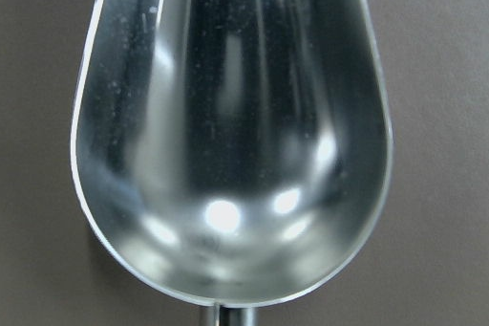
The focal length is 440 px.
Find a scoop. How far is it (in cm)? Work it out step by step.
Location: (231, 131)
Edges: (73, 173), (389, 173)
Span in the image = 389 − 73 = 316 px
Real span ≈ 11.7 cm
Depth = focal length × real span ÷ span in the image = 440 × 11.7 ÷ 316 = 16.3 cm
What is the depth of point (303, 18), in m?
0.166
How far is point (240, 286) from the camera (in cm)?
14.5
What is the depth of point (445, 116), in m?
0.179
